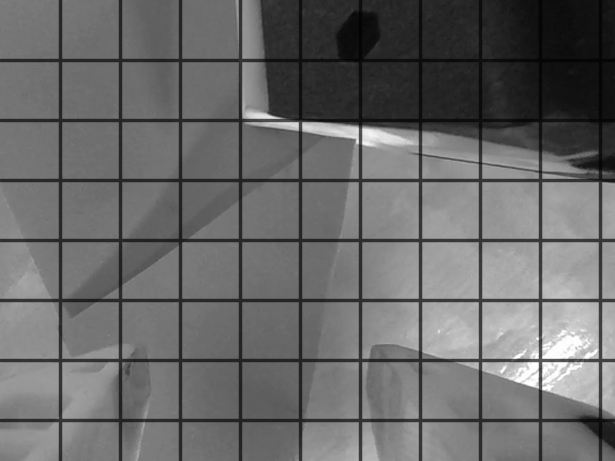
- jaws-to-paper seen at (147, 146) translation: 31 mm left; 22 mm up; 47 mm forward
